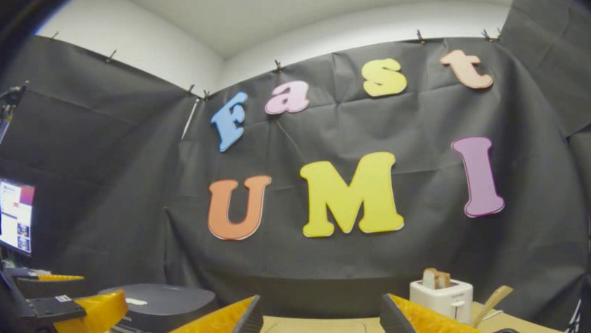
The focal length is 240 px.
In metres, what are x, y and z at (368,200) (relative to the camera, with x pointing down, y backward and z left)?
(0.125, -0.777, -0.245)

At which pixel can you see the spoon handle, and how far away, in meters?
(490, 304), 0.243 meters

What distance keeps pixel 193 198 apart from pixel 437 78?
1278 millimetres

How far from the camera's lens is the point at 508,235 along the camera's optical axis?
528mm

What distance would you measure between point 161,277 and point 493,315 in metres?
1.400

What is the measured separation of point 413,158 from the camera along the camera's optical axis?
769mm

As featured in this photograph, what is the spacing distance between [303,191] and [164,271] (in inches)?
33.28

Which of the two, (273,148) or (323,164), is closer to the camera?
(323,164)

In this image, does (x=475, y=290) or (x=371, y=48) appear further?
(x=371, y=48)

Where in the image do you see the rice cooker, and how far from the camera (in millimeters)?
[158, 308], 263 millimeters

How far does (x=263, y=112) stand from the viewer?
1.186m

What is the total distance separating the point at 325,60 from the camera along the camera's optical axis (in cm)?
118.4

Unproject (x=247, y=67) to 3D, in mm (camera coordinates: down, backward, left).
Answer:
(-1150, -2230, 488)

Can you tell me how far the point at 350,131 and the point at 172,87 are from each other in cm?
116.1

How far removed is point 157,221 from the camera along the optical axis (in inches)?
41.23

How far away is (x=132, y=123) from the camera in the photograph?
1047 millimetres

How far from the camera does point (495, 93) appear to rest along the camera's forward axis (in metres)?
0.686

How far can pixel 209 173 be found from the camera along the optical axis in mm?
1158

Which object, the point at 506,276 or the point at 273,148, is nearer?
the point at 506,276
